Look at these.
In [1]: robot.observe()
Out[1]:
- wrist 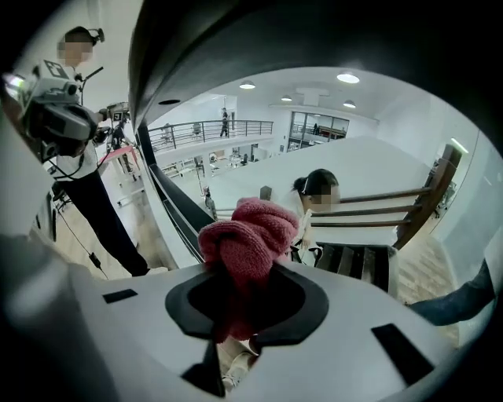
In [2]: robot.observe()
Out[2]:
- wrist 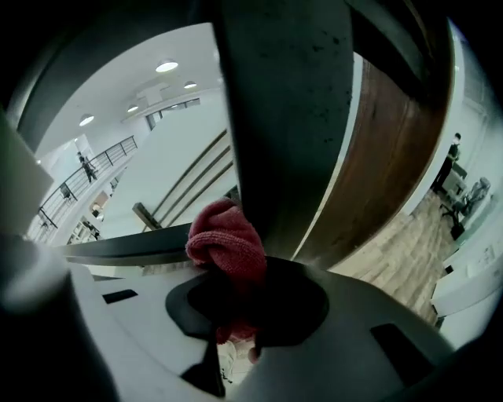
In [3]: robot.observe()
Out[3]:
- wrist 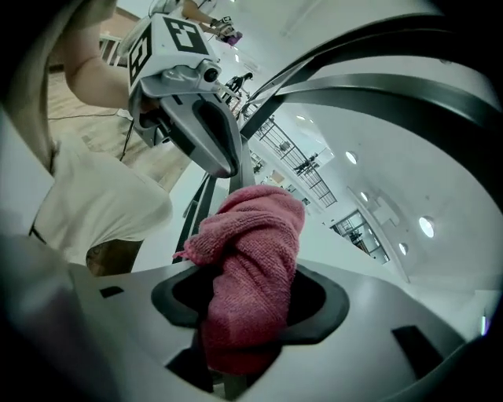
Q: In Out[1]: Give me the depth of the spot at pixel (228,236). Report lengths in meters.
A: around 0.10 metres
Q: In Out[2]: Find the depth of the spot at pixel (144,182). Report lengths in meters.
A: around 1.49 metres
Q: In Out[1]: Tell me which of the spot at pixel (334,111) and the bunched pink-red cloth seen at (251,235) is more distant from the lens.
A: the spot at pixel (334,111)
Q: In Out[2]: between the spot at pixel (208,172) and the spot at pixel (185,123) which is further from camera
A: the spot at pixel (208,172)
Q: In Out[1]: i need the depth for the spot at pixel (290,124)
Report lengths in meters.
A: around 7.04 metres
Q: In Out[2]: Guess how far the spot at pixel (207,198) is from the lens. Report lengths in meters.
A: around 1.89 metres
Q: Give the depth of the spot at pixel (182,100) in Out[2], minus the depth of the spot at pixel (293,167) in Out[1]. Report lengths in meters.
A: 3.16 metres
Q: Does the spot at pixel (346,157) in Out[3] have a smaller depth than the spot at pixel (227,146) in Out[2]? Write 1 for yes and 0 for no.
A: 0
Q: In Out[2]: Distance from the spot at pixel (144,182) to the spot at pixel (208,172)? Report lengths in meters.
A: around 1.06 metres
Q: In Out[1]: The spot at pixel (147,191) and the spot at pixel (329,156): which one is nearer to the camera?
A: the spot at pixel (329,156)
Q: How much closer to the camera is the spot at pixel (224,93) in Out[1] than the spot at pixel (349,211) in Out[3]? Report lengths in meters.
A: 2.14 metres
